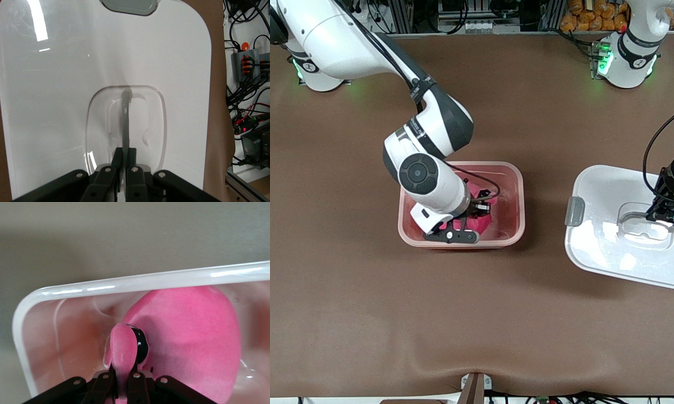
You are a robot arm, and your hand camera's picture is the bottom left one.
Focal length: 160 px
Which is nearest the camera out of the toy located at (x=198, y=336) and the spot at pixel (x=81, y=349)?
the toy located at (x=198, y=336)
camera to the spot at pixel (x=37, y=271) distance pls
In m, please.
0.311 m
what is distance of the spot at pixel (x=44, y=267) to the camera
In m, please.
0.305 m
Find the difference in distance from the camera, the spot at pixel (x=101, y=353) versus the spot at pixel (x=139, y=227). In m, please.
0.058 m
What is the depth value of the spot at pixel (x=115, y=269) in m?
0.276 m
